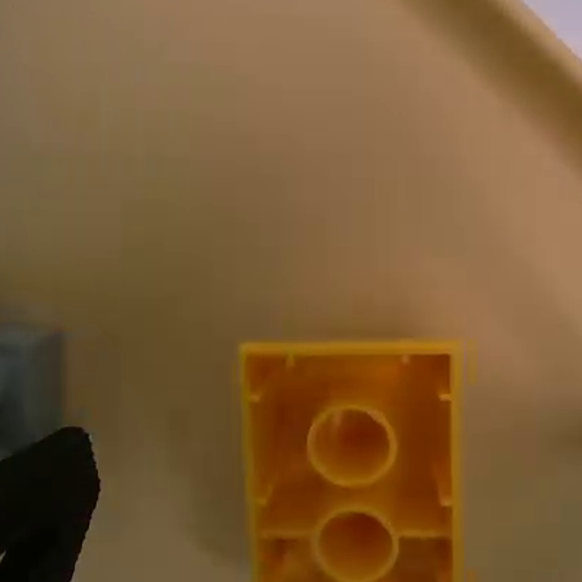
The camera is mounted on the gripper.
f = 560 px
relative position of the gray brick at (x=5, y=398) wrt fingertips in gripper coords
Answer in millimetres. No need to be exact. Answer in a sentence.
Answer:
From the current fingertip position, the gray brick at (x=5, y=398) is reached by moving 66 mm left, 4 mm up and 10 mm forward.
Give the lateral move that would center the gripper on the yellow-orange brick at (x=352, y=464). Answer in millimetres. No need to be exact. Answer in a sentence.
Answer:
Centering the tool tip on the yellow-orange brick at (x=352, y=464) calls for a sideways translation of 2 mm left.
